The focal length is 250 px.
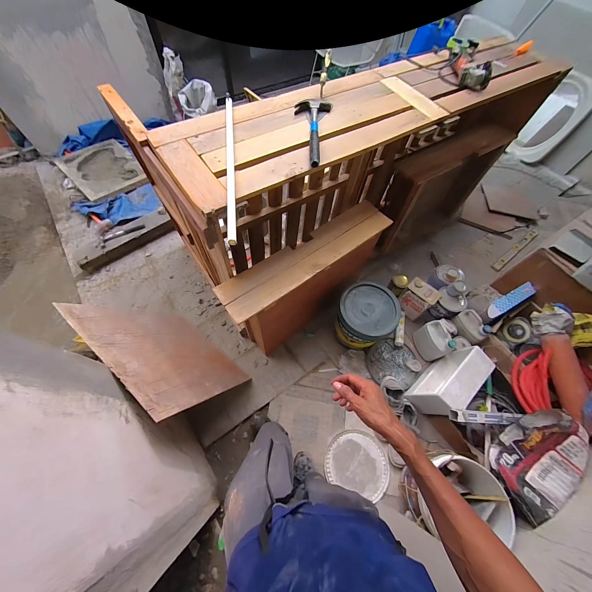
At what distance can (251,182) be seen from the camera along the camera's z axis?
71.5cm

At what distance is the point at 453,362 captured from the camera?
53.84 inches

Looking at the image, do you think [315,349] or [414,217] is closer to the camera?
[315,349]

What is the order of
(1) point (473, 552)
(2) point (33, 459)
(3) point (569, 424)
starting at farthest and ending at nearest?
(3) point (569, 424), (2) point (33, 459), (1) point (473, 552)

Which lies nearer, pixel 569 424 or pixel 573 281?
pixel 569 424

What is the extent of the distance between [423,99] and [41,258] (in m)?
2.305

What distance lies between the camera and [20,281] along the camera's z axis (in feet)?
5.110

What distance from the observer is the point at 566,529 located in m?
0.857

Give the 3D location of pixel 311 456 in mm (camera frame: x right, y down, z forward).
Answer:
(76, 779, 1227)

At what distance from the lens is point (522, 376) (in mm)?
1233

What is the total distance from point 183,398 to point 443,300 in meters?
1.398

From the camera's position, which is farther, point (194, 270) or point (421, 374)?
point (194, 270)

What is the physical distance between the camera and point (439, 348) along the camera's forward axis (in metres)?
1.300

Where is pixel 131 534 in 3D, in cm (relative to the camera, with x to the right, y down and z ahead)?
(-33.8, 49.0, 51.8)

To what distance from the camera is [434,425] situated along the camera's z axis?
4.129ft

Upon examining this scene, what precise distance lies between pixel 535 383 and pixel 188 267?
2000 millimetres

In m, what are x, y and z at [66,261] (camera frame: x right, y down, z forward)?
(-1.502, -0.223, 1.648)

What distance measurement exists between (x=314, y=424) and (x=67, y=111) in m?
2.810

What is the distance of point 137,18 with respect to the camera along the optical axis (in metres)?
1.766

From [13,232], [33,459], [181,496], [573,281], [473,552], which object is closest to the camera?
[473,552]

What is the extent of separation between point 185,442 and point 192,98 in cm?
243.5

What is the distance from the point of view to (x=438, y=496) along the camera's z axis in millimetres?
351

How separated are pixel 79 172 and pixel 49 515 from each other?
93.24 inches
